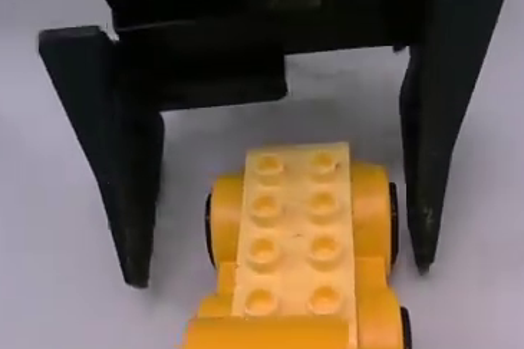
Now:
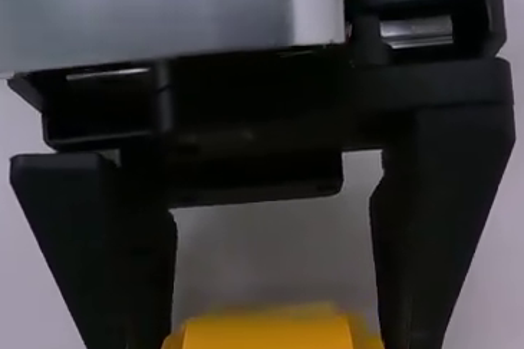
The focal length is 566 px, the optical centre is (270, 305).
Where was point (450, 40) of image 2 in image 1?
out of view
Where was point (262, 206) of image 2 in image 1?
[296, 111]
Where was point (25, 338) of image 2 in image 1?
hidden
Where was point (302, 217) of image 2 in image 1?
[328, 118]
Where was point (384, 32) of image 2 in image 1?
out of view
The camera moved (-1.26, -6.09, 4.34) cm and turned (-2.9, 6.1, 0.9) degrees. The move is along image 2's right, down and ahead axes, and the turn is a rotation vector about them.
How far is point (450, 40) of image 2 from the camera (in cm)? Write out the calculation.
Same point in image 1: out of view, so can't triangulate
Depth ≈ 11.1 cm
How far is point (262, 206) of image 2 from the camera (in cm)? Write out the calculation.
Same point in image 1: (296, 111)
Lens distortion: small
Without the rotation = (296, 111) rotated by (2.9, -6.1, -0.9) degrees = (232, 78)
Disparity in y = 78 - 206 = -128 px
Pixels from centre = 78 - 305 = -227 px
Depth = (focal length × move down - pixels from centre × move ahead) / disparity = (566 × (-6.09) - (-227) × 4.34) / (-128) = (-3446.94 - (-985.18)) / (-128) = -2461.76 / (-128) = 19.2 cm
